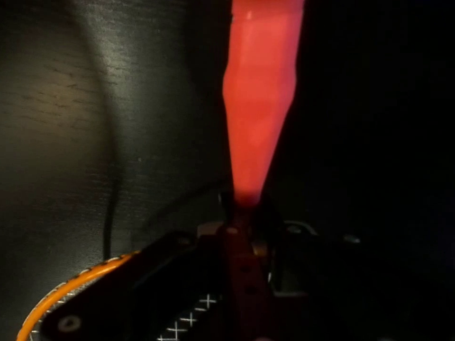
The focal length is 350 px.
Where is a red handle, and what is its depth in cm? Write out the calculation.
Location: (259, 85)
Edge pixels: (224, 98), (289, 105)
Apparent span = √((289 - 224)² + (105 - 98)²) = 65 px
True span ≈ 2.6 cm
Depth = focal length · true span / apparent span = 350 · 2.6 / 65 = 14.0 cm
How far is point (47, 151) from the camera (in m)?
0.28
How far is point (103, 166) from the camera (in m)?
0.28
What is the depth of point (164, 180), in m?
0.28
